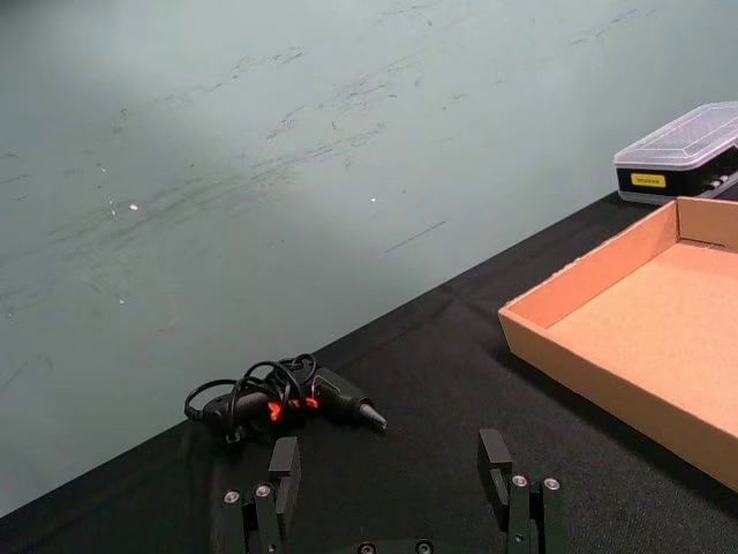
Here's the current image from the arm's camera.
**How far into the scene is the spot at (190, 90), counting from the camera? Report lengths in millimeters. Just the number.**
601

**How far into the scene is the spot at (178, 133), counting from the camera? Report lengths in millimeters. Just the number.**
610

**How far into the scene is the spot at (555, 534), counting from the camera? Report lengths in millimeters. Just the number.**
131

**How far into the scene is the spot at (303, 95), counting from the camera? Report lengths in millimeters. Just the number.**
644

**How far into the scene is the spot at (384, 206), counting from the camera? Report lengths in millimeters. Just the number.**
729

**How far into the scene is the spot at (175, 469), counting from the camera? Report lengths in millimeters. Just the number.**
371

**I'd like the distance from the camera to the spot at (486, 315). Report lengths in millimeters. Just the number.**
407

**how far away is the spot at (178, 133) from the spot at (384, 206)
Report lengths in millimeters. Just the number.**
317

